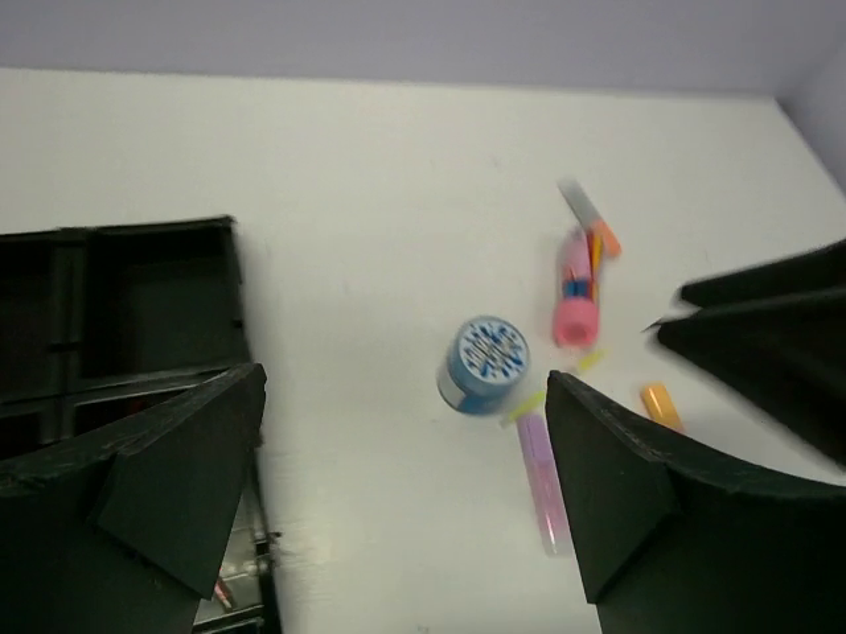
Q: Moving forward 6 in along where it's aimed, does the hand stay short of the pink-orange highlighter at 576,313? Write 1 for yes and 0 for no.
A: 1
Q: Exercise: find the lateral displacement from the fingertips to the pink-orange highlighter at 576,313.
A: Maybe 0.153 m to the right.
